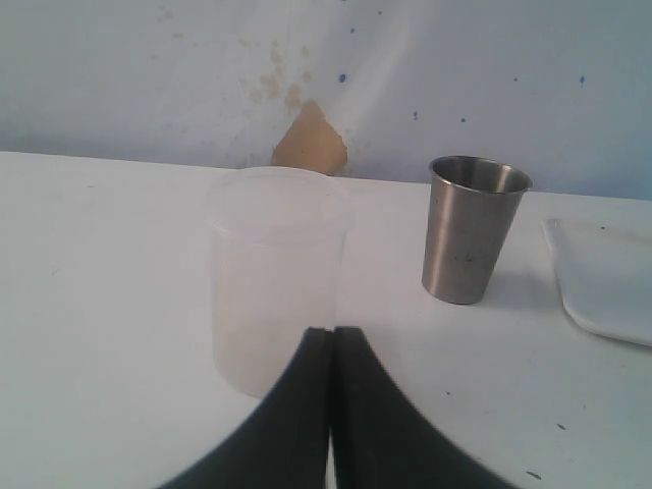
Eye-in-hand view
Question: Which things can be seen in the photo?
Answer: A translucent cup, a metal cup, a flat white object with rounded corners, a white surface, a marked pale wall and a dark gripper are in view.

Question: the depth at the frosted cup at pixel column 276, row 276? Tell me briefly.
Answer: Roughly 0.292 meters from the viewpoint.

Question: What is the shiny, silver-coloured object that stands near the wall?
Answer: It is a metal cup without a handle.

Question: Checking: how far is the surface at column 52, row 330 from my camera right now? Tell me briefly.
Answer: Around 0.400 meters.

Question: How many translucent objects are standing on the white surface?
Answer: One translucent object.

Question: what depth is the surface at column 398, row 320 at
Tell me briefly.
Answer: Roughly 0.444 meters.

